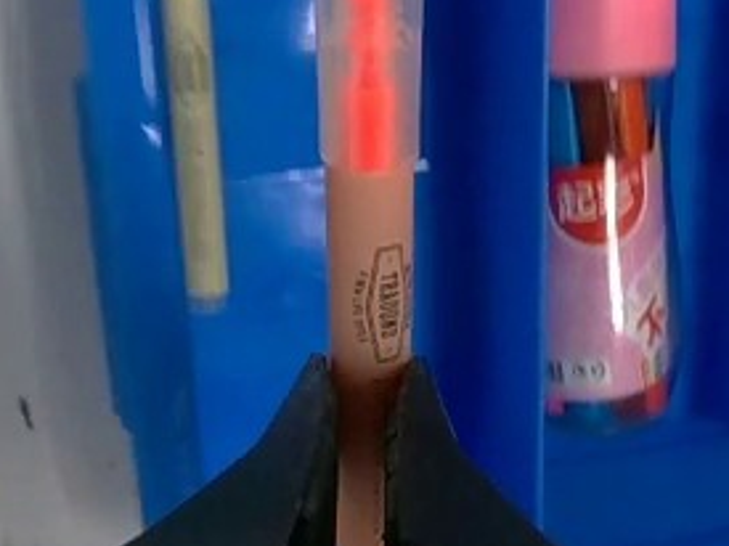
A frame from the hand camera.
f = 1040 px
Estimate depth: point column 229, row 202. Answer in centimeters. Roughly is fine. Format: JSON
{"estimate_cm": 27}

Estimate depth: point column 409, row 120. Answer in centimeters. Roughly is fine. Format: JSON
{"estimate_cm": 12}

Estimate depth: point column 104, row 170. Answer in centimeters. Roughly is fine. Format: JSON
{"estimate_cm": 19}

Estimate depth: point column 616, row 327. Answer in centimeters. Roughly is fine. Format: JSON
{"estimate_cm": 26}

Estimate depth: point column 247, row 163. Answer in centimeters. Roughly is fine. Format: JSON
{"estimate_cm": 27}

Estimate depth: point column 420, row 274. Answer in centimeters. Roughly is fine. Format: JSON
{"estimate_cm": 29}

